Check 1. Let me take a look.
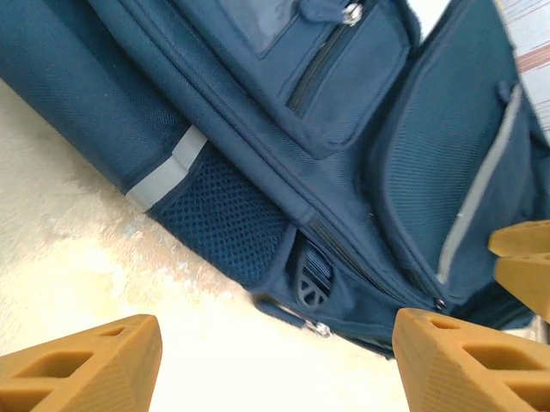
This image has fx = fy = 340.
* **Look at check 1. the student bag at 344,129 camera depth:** 175 millimetres.
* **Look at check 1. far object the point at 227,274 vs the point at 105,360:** The point at 227,274.
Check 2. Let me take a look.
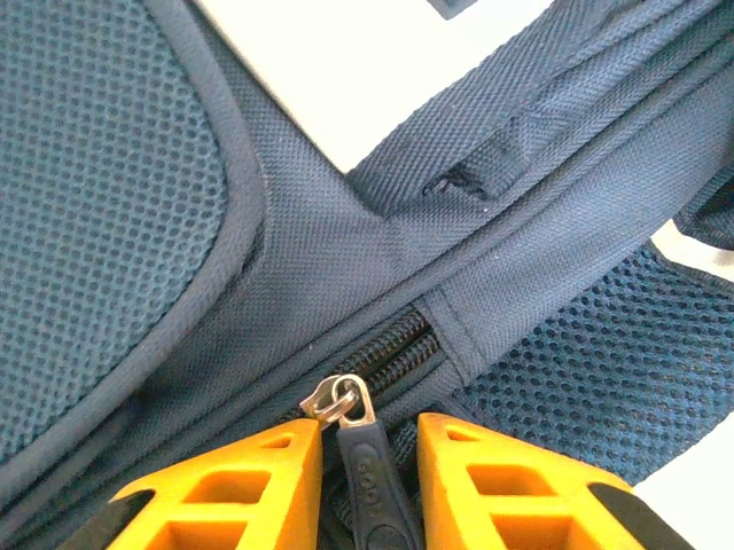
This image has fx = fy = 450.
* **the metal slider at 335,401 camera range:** 87 millimetres.
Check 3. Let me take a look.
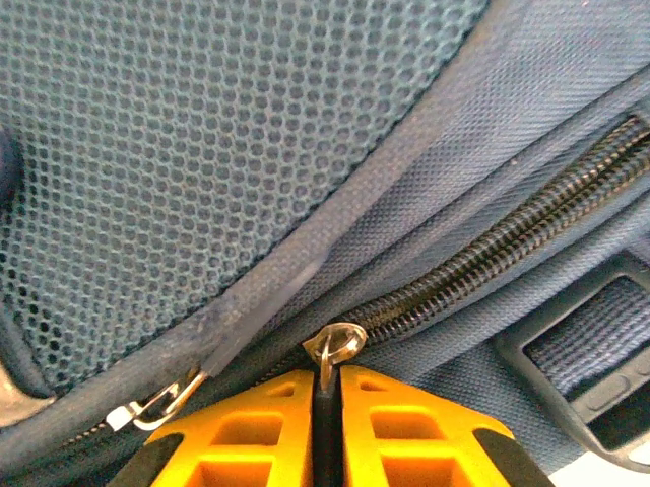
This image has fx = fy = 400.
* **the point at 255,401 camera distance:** 75 millimetres.
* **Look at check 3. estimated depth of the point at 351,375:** 85 millimetres.
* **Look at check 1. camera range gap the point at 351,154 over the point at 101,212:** 25 millimetres.
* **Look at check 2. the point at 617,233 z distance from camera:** 99 millimetres.
